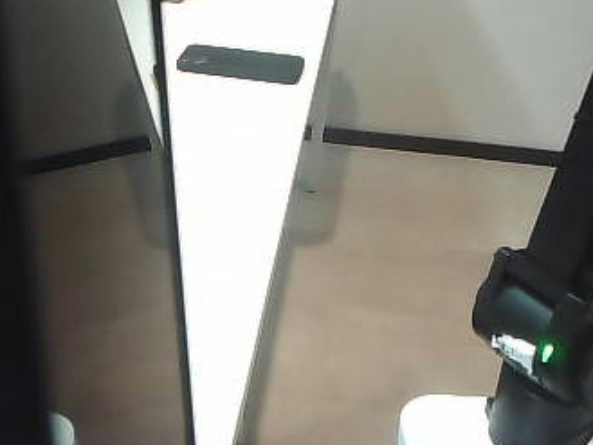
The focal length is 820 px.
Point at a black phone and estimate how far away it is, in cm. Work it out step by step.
Position in the image: (200, 58)
Endpoints: (181, 56), (301, 71)
Size in pixels = √((301 − 181)² + (71 − 56)²) = 121 px
Physical size ≈ 16.3 cm
Distance = focal length × physical size / size in pixels = 820 × 16.3 / 121 = 110.5 cm
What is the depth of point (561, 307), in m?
0.44
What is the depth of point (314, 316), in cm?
177.3
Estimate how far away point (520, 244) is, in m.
2.06
